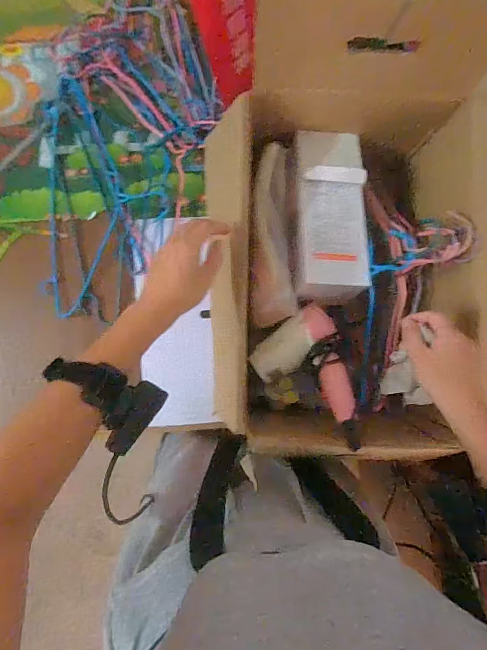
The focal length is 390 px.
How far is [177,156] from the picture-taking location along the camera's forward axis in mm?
710

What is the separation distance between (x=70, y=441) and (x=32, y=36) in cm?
79.6

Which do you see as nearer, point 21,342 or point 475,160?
point 475,160

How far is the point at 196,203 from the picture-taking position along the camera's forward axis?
728 mm

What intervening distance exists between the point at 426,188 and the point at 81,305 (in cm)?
68.1

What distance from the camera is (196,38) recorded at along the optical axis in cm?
72.0

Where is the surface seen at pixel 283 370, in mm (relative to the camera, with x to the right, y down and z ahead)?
(57, 66, 564)

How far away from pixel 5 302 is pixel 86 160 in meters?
0.303

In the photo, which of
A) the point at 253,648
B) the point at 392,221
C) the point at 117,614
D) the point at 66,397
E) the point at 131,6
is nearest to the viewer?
the point at 253,648

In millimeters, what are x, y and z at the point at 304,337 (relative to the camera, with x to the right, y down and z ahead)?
(86, 18, 553)

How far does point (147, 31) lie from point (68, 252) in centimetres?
42.9

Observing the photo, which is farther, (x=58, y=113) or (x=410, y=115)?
(x=58, y=113)

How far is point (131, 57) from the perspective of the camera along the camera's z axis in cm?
71.8

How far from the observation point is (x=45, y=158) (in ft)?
2.379

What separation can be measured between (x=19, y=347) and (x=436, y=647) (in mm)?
736

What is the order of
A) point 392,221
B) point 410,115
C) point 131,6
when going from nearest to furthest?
point 410,115 < point 392,221 < point 131,6

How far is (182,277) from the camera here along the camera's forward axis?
15.74 inches

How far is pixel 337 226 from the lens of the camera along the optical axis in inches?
22.30

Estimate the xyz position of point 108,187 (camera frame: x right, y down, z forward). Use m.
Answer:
(-0.250, -0.255, 0.726)

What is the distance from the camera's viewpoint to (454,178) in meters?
0.676

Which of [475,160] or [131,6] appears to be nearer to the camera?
[475,160]

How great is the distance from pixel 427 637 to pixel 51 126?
2.846ft

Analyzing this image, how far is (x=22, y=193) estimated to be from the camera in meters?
0.725
